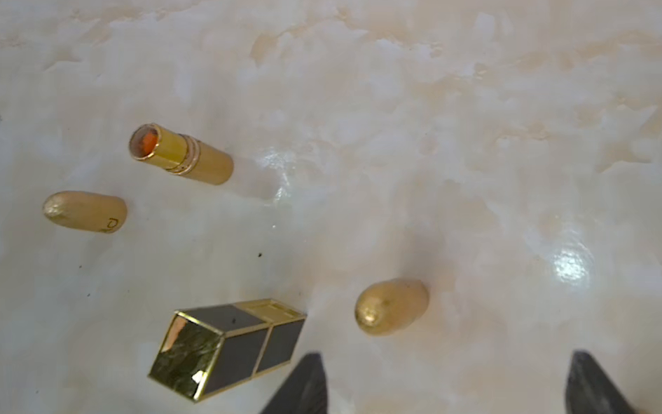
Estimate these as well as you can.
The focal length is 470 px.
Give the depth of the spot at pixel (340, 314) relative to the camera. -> 25.5 centimeters.
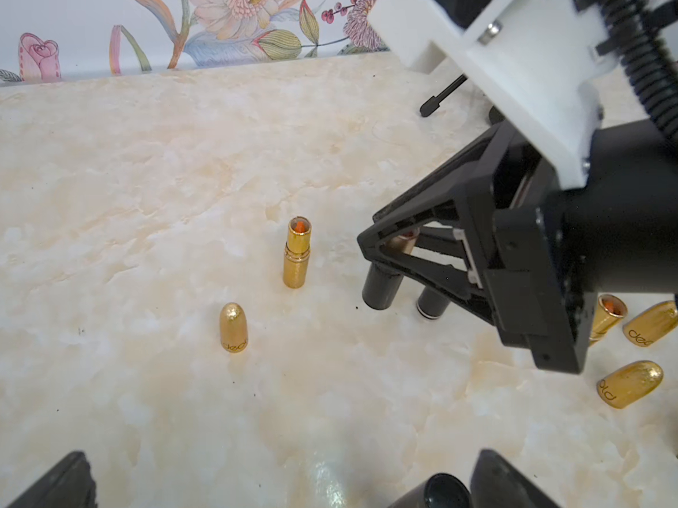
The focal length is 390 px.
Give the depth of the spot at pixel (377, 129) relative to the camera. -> 45.4 centimeters.
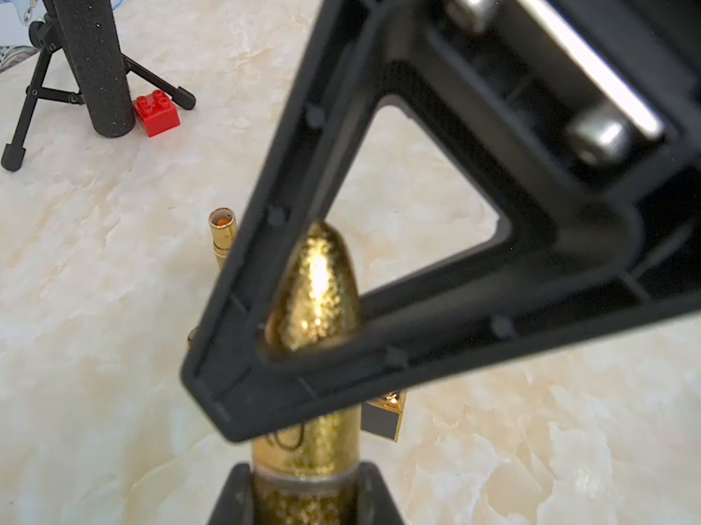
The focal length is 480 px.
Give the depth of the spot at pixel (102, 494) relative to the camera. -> 25.7 centimeters.
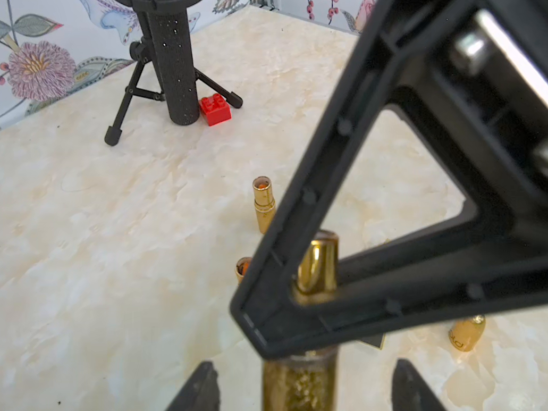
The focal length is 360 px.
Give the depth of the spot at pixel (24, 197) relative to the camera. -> 41.9 centimeters.
